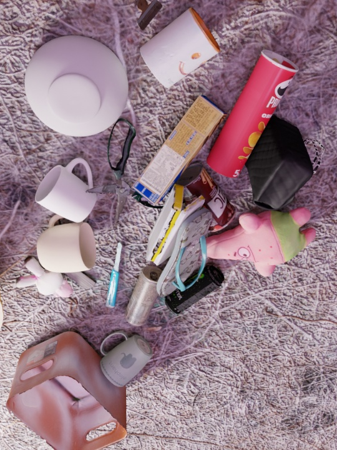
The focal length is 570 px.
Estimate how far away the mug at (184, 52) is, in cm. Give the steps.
Opposite edges: (149, 69), (207, 27)
Actual span ≈ 11.7 cm
Apparent span = √((207 - 149)² + (69 - 27)²) = 72 px
Distance from the camera = focal length × actual span / apparent span = 570 × 11.7 / 72 = 92.6 cm
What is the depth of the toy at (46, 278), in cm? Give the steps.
Opposite edges: (22, 276), (71, 296)
Actual span ≈ 11.1 cm
Apparent span = √((71 - 22)² + (296 - 276)²) = 53 px
Distance from the camera = focal length × actual span / apparent span = 570 × 11.1 / 53 = 119.4 cm
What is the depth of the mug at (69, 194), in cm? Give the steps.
Opposite edges: (85, 160), (56, 214)
Actual span ≈ 11.5 cm
Apparent span = √((85 - 56)² + (214 - 160)²) = 61 px
Distance from the camera = focal length × actual span / apparent span = 570 × 11.5 / 61 = 107.5 cm
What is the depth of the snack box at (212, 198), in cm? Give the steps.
Opposite edges: (186, 168), (227, 225)
Actual span ≈ 13.4 cm
Apparent span = √((227 - 186)² + (225 - 168)²) = 70 px
Distance from the camera = focal length × actual span / apparent span = 570 × 13.4 / 70 = 109.1 cm
